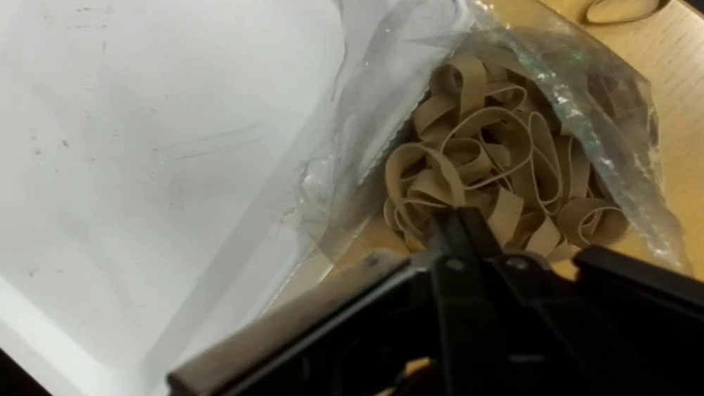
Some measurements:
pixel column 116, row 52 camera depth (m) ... 0.300
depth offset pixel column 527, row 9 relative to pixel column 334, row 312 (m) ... 0.077
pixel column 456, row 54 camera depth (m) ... 0.242
